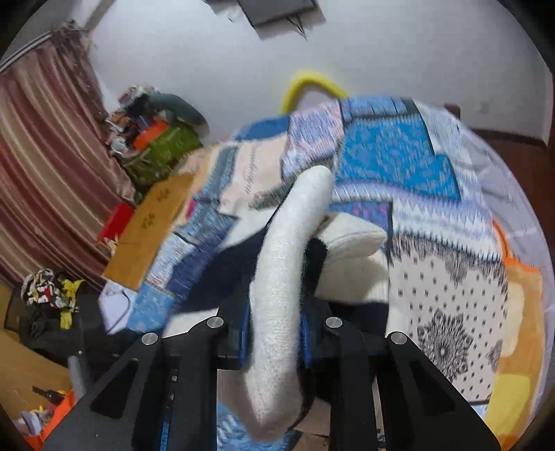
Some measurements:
The point at (200, 95) appears at a camera distance of 131 cm.
Comparing how far the point at (96, 170) and the folded garment at (278, 312) are from the camera, the farther is the point at (96, 170).
Looking through the camera, the point at (202, 203) is about 58 cm away.
The camera depth at the point at (247, 97) is 128 cm.
The point at (96, 170) lies at a distance from the folded garment at (278, 312) of about 196 cm.
The range from the camera to the point at (178, 261) is 45 cm.
Relative to the camera, the point at (439, 337) sits at a depth of 17 cm.
Measured from the camera, the point at (282, 73) is 109 cm away.
